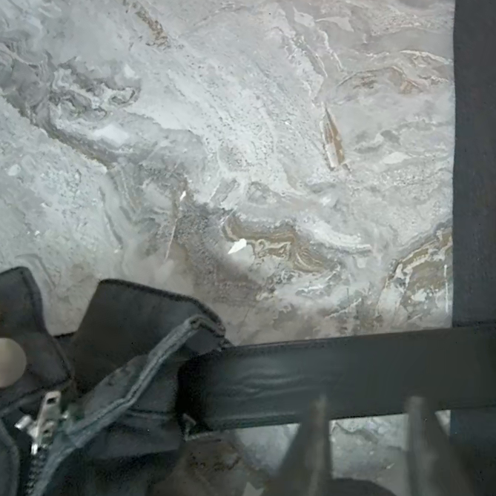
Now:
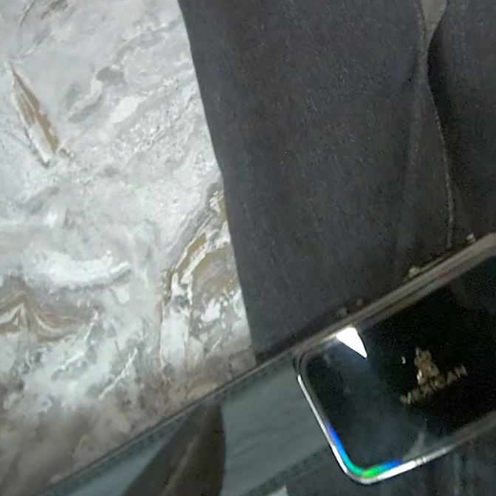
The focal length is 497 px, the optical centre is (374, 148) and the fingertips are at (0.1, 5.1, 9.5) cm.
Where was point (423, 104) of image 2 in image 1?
out of view
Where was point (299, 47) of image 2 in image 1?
out of view
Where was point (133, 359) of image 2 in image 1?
[356, 303]
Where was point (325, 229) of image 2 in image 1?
out of view
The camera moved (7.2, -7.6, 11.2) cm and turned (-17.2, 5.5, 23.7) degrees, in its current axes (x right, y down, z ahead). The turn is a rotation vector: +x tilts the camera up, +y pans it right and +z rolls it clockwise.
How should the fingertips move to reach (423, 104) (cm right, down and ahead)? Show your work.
Match in image 1: out of view, so can't triangulate
Estimated depth ≈ 16.3 cm
Right of the camera = (x - centre x) × depth / focal length = (423 - 374) × 16.3 / 497 = 1.6 cm
Down from the camera = (y - centre y) × depth / focal length = (104 - 148) × 16.3 / 497 = -1.4 cm
Offset = (right, down, depth) - fingertips = (1.6, -1.4, 16.3) - (0.1, 5.1, 9.5) = (1.5, -6.5, 6.8) cm
Between the fingers? no
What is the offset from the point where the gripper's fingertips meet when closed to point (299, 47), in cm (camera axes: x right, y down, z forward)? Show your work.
Match in image 1: out of view, so can't triangulate
Estimated depth ≈ 18.5 cm
Right of the camera ≈ -2.8 cm
Down from the camera ≈ -3.5 cm
Offset = (right, down, depth) - fingertips = (-2.8, -3.5, 18.5) - (0.1, 5.1, 9.5) = (-2.9, -8.6, 9.0) cm
Between the fingers? no
